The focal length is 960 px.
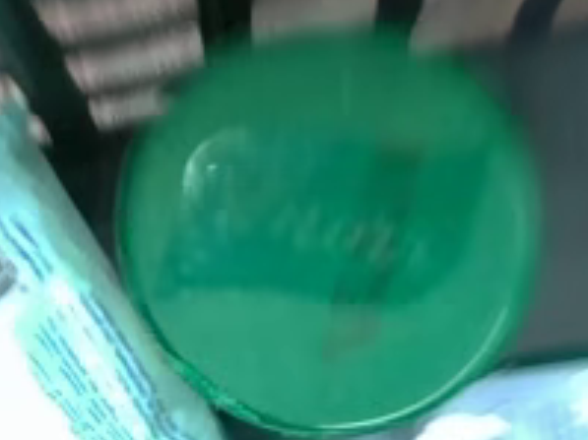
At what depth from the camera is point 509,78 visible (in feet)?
0.728

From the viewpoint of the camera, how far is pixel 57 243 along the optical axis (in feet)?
0.633

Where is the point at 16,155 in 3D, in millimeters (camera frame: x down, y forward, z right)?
(-13, 193, -55)

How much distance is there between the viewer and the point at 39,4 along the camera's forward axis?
0.154 meters

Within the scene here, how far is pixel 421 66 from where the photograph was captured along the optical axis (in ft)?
0.545

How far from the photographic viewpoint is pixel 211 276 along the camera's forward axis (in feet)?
0.544

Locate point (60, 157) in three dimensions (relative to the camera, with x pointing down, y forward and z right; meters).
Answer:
(-0.014, 0.220, -0.053)

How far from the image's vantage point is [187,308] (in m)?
0.166

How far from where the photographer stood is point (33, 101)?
189mm

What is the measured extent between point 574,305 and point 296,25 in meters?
0.089

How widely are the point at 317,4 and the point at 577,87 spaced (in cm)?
7.3

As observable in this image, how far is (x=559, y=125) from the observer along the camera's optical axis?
0.221 meters

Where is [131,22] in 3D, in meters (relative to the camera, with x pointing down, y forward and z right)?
(-0.034, 0.169, -0.028)

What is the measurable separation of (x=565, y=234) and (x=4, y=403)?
0.128 meters

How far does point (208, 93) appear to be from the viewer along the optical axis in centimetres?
16.6
